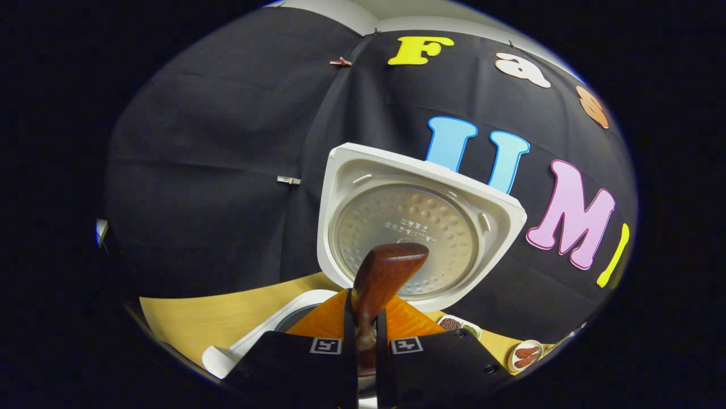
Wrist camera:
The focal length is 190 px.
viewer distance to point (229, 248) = 70.1 cm
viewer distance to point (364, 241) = 23.1 cm
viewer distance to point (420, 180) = 17.0 cm
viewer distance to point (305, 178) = 74.4 cm
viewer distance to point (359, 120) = 60.1 cm
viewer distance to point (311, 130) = 68.5 cm
